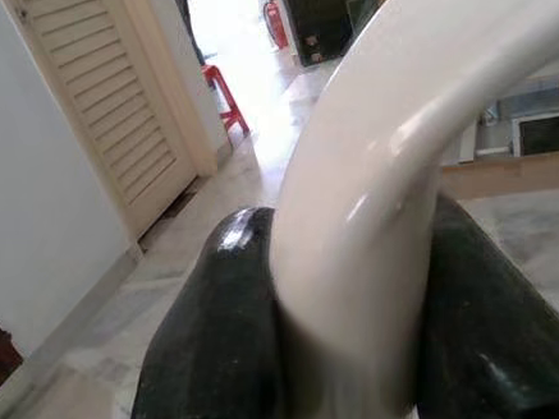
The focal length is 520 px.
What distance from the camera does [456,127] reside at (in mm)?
65

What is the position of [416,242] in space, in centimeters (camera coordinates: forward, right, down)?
(5.8, 1.5, 0.4)

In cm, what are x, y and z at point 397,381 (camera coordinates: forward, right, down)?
(7.0, 1.6, 2.3)

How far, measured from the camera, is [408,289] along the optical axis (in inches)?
2.44

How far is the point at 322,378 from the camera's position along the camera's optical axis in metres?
0.067

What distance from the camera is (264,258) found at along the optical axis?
0.234ft

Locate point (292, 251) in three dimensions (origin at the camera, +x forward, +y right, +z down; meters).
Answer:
(0.062, 0.001, 0.005)

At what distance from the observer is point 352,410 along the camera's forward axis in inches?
2.76

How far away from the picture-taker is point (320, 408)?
0.228 ft

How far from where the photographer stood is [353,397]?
6.9cm

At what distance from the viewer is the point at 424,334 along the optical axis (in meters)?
0.068

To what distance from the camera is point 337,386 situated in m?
0.068
